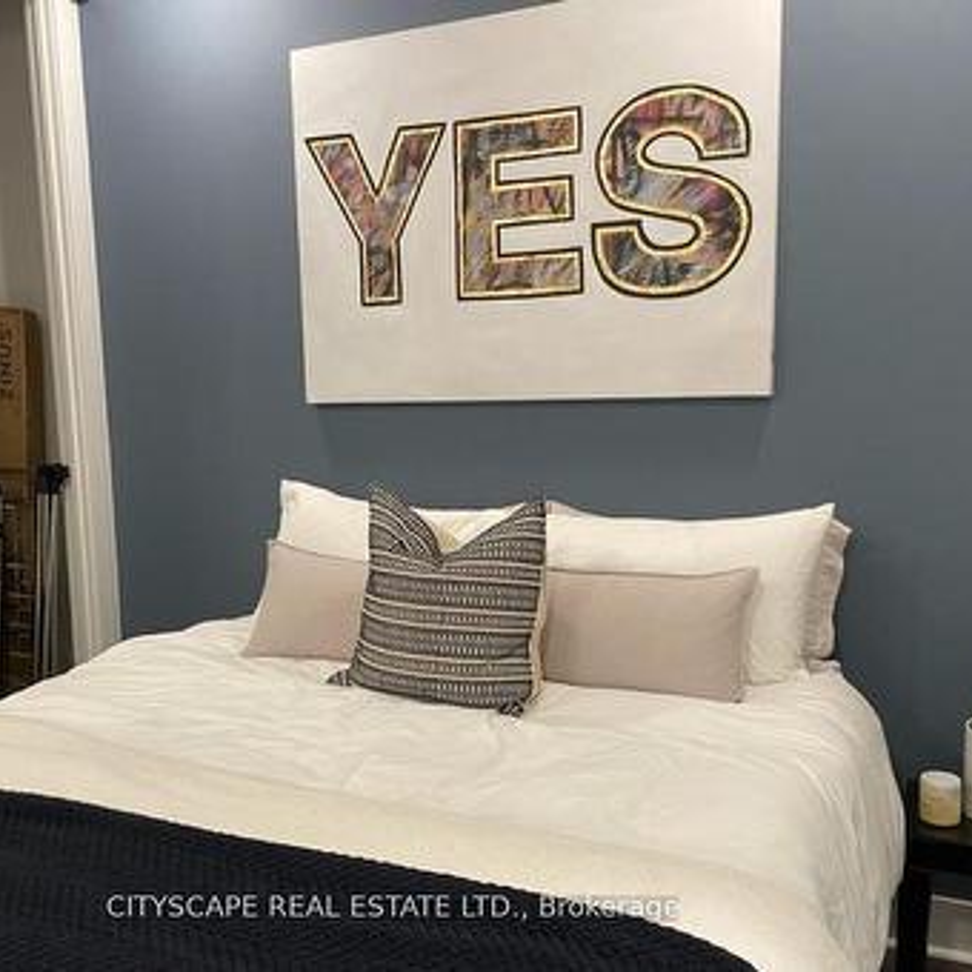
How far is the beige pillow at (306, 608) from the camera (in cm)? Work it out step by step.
Edges: (321, 553), (297, 659)
Actual size ≈ 23.7 cm
Apparent size = √((321 − 297)² + (659 − 553)²) = 109 px
Focal length ≈ 1030 px
Depth = focal length × actual size / apparent size = 1030 × 23.7 / 109 = 224.0 cm
